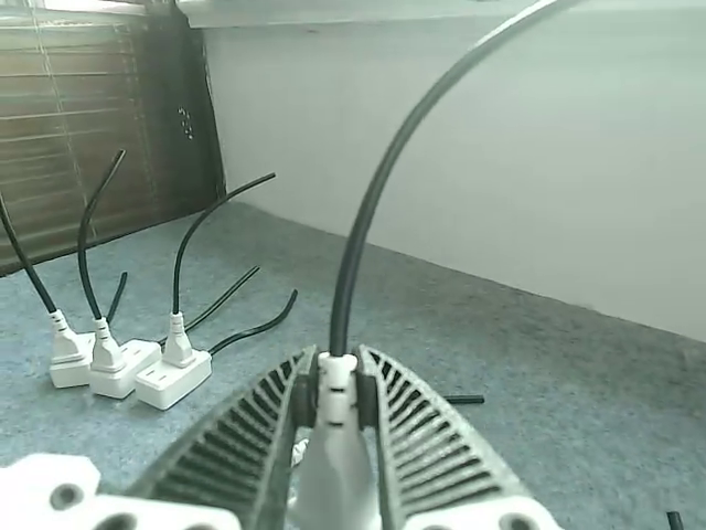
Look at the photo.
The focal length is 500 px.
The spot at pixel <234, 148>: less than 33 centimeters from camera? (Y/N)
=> N
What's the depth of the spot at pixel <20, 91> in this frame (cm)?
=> about 53.8 centimeters
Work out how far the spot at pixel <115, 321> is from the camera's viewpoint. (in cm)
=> about 45.6 centimeters
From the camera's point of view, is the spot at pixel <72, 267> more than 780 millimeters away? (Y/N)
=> N
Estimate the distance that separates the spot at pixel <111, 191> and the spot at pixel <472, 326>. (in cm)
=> about 48.9 centimeters
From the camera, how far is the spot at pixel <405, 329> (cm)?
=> about 42.6 centimeters
